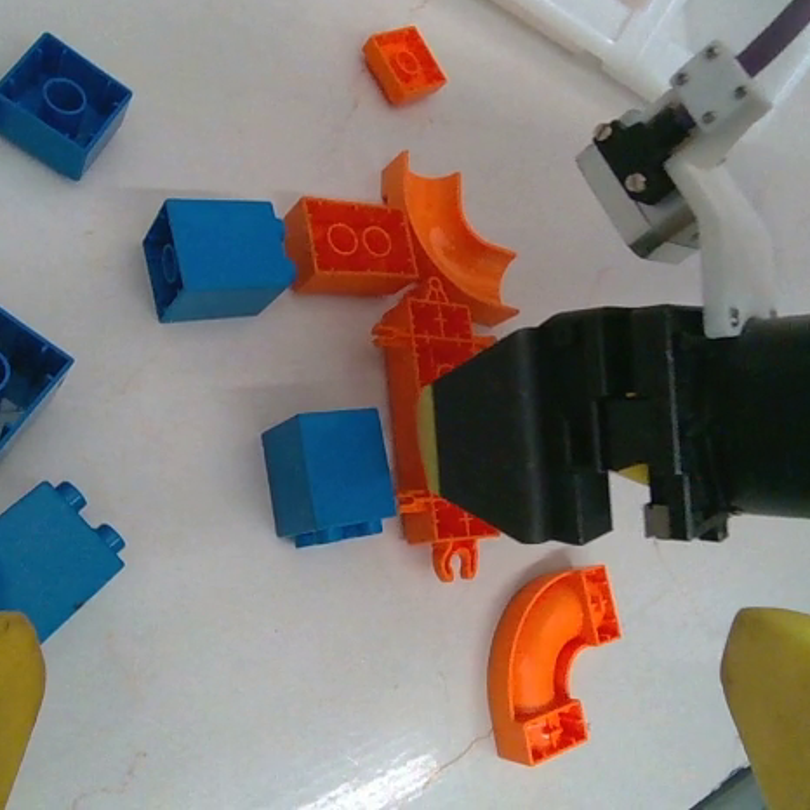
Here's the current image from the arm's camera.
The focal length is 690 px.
(1) Considering only vertical motion in the image, which direction moves the gripper toward the small square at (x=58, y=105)?
Solution: up
(2) In this wrist camera shot, should the small square be moved to the right or to the left to line up with the gripper?
Solution: right
(3) In the direction the gripper is pointing, would moving 13 inches leave the fingertips short of the small square? True or false?
Solution: false
